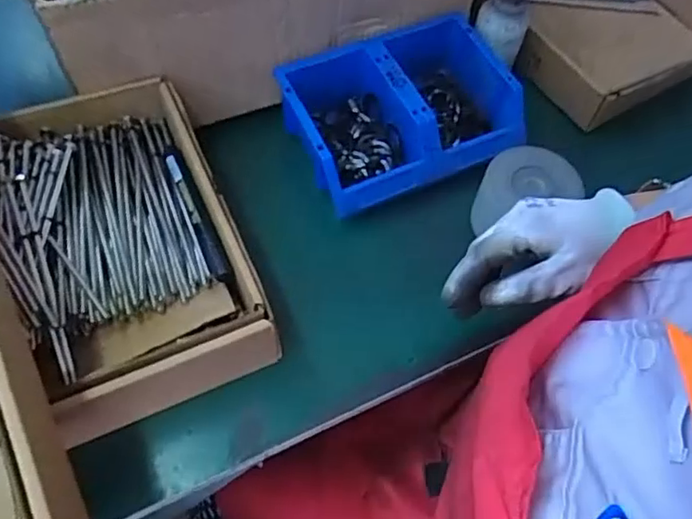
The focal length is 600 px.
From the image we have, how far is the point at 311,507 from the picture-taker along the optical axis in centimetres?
63.3

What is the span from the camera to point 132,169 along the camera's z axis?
521mm

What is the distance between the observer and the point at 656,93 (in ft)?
2.15

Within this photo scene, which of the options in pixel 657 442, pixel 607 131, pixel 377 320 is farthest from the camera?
pixel 607 131

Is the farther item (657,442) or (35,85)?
(35,85)

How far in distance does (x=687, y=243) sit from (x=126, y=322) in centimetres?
38.2

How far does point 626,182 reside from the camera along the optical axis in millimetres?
636

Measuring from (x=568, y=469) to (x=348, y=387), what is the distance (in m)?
0.26

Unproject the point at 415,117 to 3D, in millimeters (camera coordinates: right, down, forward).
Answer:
(64, -131, 552)

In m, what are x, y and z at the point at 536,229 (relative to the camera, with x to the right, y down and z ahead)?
(0.131, -0.020, 0.407)

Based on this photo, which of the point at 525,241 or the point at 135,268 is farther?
the point at 135,268

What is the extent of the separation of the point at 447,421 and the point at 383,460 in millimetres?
99

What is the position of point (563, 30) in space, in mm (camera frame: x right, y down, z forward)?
(261, -275, 715)

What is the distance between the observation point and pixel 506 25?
0.60 m

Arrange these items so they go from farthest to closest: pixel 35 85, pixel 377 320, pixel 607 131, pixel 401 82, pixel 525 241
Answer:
pixel 35 85 → pixel 607 131 → pixel 401 82 → pixel 377 320 → pixel 525 241

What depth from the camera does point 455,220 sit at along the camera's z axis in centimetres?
55.0

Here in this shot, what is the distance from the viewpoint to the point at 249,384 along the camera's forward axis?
1.625 ft

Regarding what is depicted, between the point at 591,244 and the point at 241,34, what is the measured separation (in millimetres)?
355

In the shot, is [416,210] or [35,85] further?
[35,85]

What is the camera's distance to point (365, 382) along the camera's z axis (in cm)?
50.6

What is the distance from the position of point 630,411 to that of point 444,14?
476mm

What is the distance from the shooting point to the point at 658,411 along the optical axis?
0.796 ft
